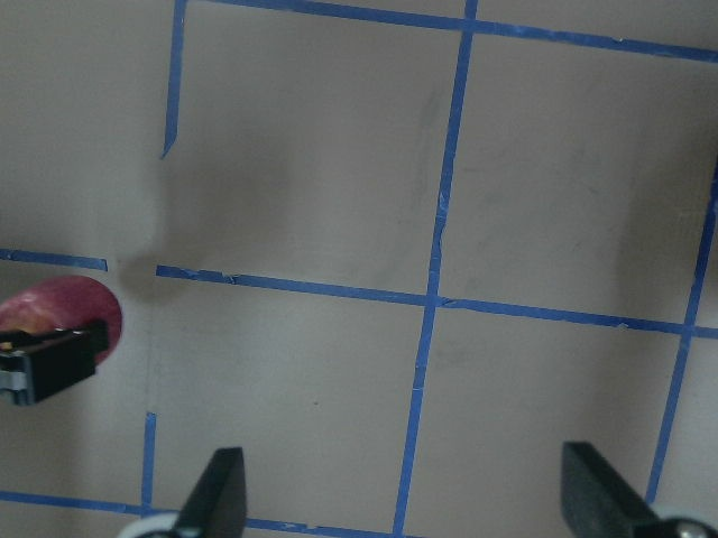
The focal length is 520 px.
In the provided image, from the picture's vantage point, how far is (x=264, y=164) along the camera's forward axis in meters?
0.46

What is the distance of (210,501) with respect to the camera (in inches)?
4.59

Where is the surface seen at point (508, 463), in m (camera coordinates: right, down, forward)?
(0.140, 0.185, 0.496)

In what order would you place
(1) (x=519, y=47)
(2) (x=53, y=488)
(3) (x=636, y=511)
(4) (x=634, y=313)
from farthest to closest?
(2) (x=53, y=488) → (4) (x=634, y=313) → (1) (x=519, y=47) → (3) (x=636, y=511)

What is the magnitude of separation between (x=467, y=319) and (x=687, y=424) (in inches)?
9.20

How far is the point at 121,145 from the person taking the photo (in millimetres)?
453

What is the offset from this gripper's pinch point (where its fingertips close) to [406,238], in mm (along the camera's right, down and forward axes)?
(29, -85, 304)

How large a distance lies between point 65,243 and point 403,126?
12.52 inches

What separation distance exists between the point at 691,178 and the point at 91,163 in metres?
0.53

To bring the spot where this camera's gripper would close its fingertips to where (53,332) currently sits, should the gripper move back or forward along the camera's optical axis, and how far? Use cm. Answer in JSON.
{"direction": "forward", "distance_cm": 19.9}

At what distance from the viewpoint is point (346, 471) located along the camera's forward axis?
0.50 meters

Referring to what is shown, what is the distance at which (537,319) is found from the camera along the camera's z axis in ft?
1.56

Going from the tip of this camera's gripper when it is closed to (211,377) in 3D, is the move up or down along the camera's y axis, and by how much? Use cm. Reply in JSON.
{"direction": "down", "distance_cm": 4.3}

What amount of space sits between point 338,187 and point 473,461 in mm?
287

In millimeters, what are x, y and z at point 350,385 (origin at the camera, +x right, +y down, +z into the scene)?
(-10, 108, 485)

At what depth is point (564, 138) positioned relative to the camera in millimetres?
450

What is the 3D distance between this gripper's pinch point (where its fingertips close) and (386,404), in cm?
33.5

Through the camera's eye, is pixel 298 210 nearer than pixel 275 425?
Yes

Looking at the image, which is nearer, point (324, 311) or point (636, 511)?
point (636, 511)

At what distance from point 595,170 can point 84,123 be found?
445mm

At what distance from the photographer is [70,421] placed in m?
0.49

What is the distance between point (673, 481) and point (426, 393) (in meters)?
0.26

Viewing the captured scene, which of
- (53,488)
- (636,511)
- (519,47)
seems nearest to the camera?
(636,511)

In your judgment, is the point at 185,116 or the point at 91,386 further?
the point at 91,386

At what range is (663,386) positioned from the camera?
1.586 feet

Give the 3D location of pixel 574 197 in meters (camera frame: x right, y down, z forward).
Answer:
(0.187, -0.063, 0.457)

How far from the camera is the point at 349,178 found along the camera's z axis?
0.46m
